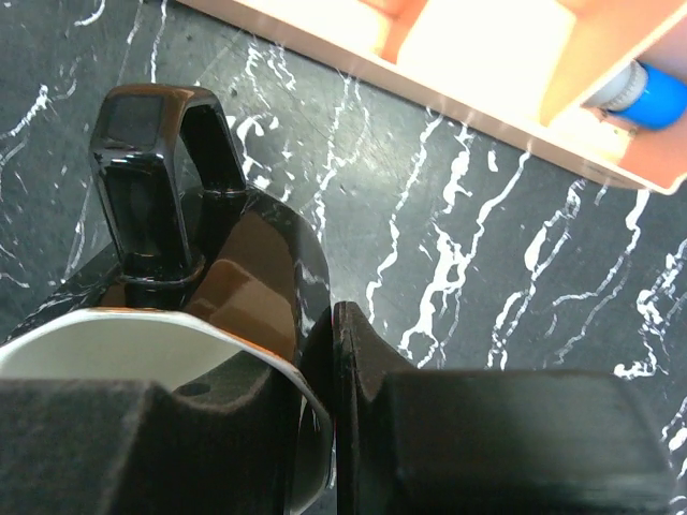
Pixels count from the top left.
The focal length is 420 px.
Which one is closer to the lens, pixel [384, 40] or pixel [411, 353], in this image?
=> pixel [384, 40]
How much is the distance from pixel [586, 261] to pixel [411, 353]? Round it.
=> about 13 cm
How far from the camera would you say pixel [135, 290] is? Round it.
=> about 8 cm
